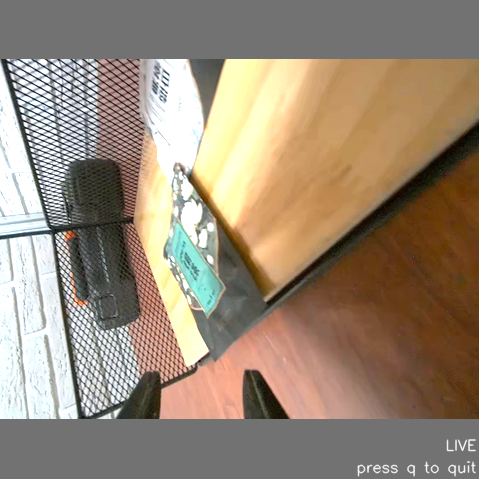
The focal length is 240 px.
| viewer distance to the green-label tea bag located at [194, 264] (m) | 0.145 |
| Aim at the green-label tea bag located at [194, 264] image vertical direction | up |
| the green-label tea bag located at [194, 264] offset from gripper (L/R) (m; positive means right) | -0.007 |
